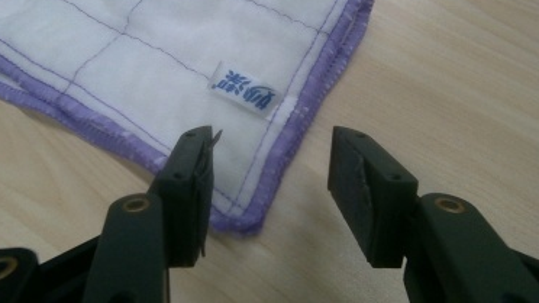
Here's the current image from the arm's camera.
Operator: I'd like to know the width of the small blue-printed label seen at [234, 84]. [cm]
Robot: To fit around the small blue-printed label seen at [234, 84], the fingers should spread 1.3 cm.
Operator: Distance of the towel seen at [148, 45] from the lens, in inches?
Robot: The towel seen at [148, 45] appears at a camera distance of 5.9 in.
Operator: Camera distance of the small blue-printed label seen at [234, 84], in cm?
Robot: The depth of the small blue-printed label seen at [234, 84] is 13.5 cm.
